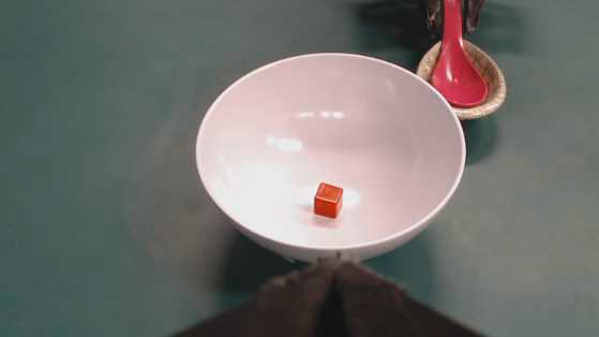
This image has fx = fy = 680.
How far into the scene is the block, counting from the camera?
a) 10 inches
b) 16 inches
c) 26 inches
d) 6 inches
b
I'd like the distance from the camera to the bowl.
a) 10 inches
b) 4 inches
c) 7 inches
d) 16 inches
d
